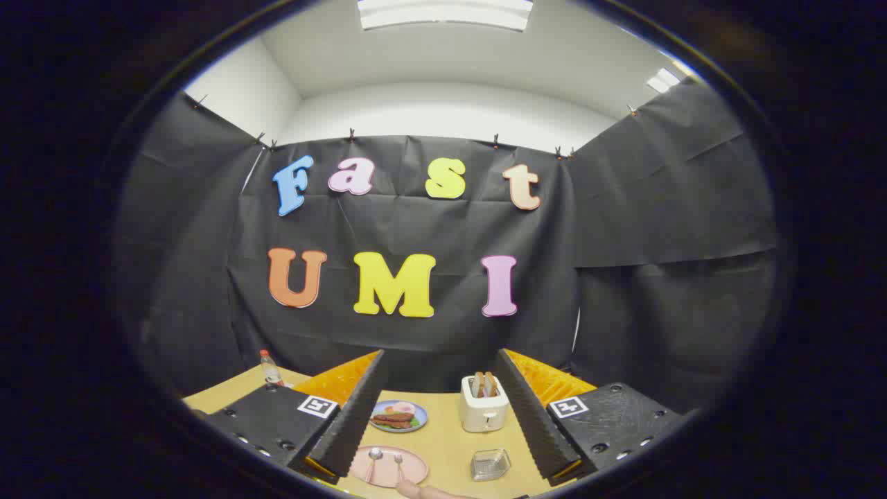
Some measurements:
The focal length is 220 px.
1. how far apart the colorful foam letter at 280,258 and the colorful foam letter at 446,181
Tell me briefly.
The distance is about 91.4 cm.
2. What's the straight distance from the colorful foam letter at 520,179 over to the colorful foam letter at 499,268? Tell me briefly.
~55.0 cm
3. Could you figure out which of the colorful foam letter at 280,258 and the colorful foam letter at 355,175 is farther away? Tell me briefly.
The colorful foam letter at 355,175 is the more distant one.
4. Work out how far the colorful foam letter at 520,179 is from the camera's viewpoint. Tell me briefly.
About 106.3 cm.
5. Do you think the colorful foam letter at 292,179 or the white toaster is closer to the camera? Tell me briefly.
It's the white toaster.
